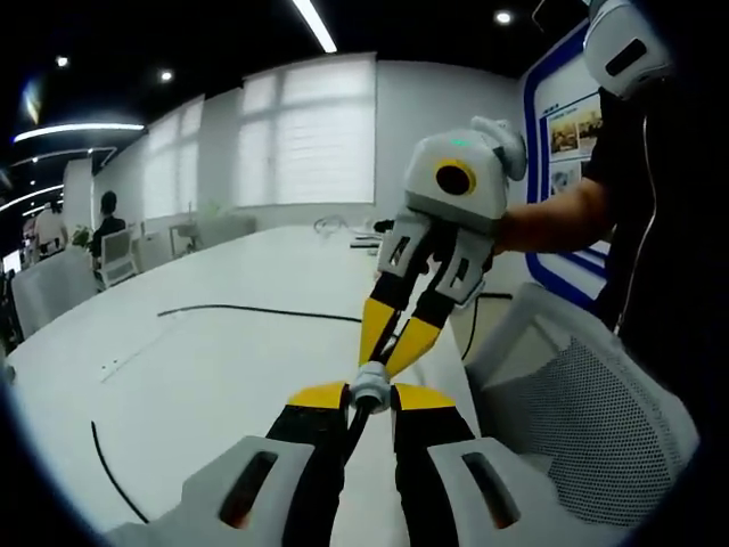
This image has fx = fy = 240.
please estimate depth for the spot at (x=463, y=229)
0.2 metres
Determine the additional camera distance of the spot at (x=254, y=178) over the spot at (x=459, y=299).
2.3 metres
Give the range difference of the spot at (x=448, y=104) relative to the spot at (x=407, y=358).
1.8 metres
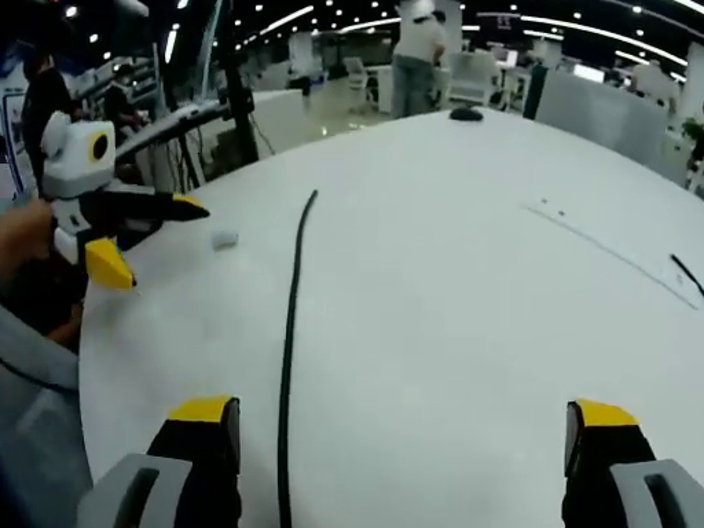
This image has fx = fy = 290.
please estimate depth for the spot at (x=556, y=228)
0.3 metres
Determine the additional camera distance of the spot at (x=596, y=215) over the spot at (x=388, y=477).
0.2 metres
Give the range difference of the spot at (x=283, y=28) relative to the spot at (x=455, y=184).
3.8 metres
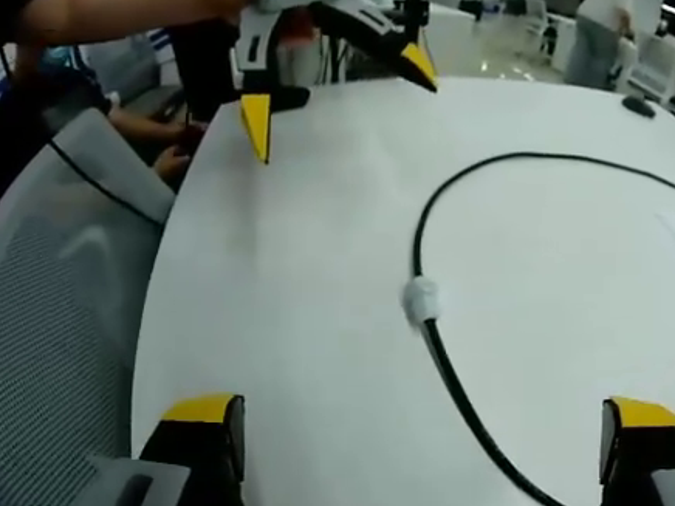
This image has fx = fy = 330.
please estimate depth for the spot at (x=386, y=93)
0.5 metres
Give the range difference of the spot at (x=528, y=50) relative to the spot at (x=406, y=124).
3.0 metres
